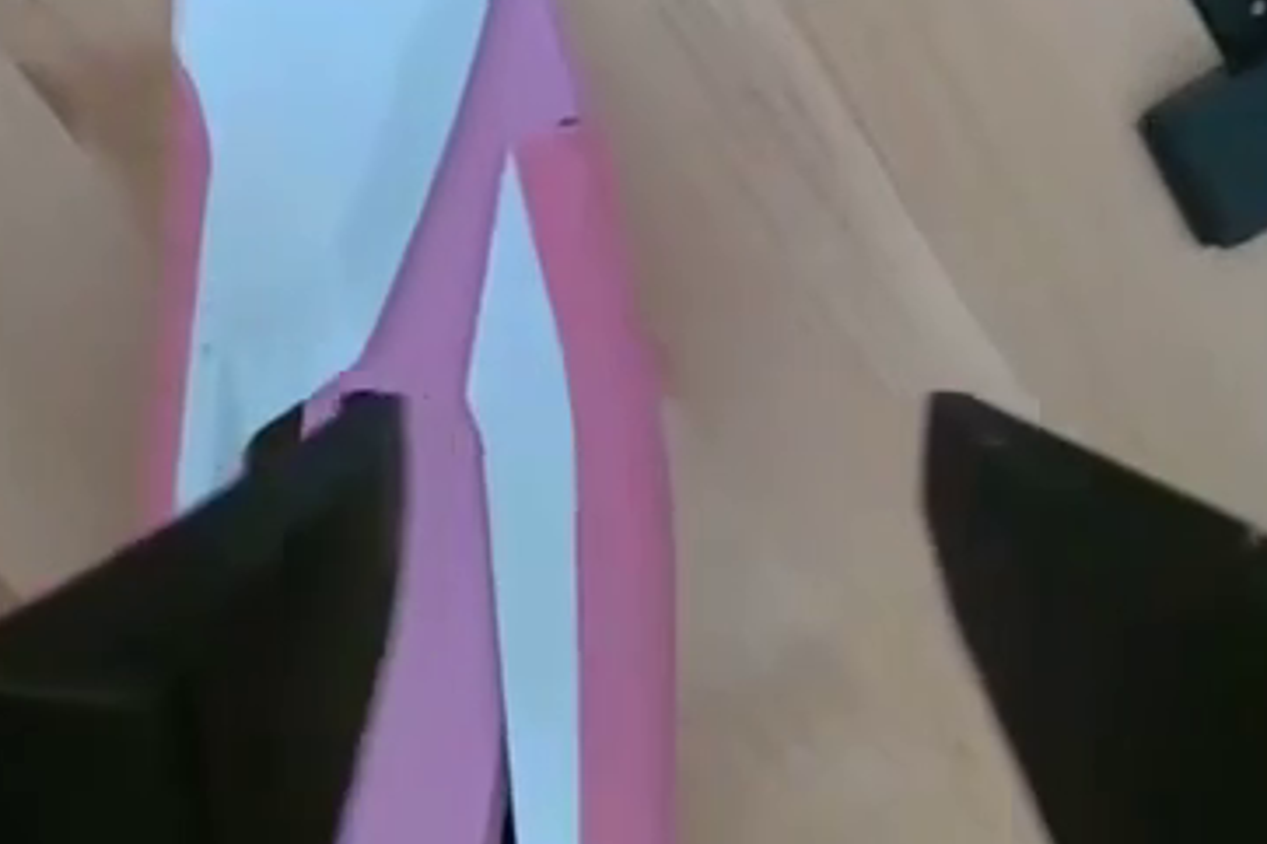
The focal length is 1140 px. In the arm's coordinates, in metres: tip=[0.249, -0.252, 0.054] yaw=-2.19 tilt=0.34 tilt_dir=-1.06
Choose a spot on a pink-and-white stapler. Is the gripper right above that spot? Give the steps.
Pink-and-white stapler: pixel (397, 250)
Where the gripper would land: (626, 406)
Error right in the picture ≈ -0.028 m
Error up in the picture ≈ 0.020 m
Picture right, in the arm's axes = (cos(yaw), sin(yaw)) = (cos(-2.19), sin(-2.19)) = (-0.580, -0.814)
Picture up, in the arm's axes = (-sin(yaw), cos(yaw)) = (0.814, -0.580)
Move = error right × picture right + error up × picture up = -0.028 × (-0.580, -0.814) + 0.020 × (0.814, -0.580) = (0.033, 0.011) m
New position = tip + move = (0.249, -0.252) + (0.033, 0.011) = (0.282, -0.241) m
Length of the move = √(0.033² + 0.011²) = 0.035 m
Lined up (within 0.02 m)? 0.035 ≥ 0.02, so no
